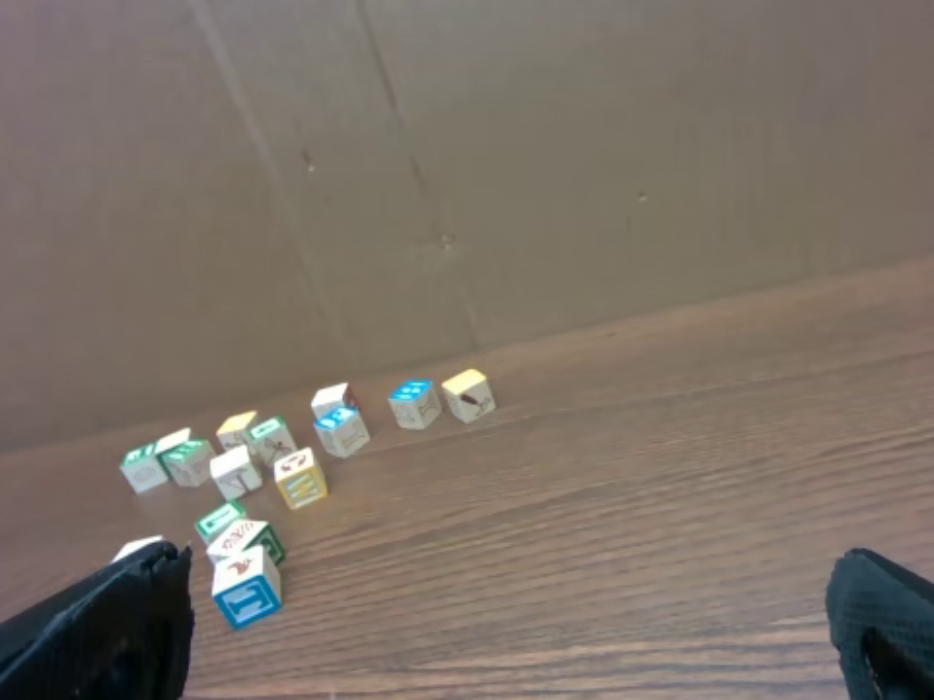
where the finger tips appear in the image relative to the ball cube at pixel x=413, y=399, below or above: Below.
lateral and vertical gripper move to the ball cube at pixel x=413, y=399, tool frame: 10cm to the left, 19cm down.
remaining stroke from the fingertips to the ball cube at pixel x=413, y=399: 39cm.
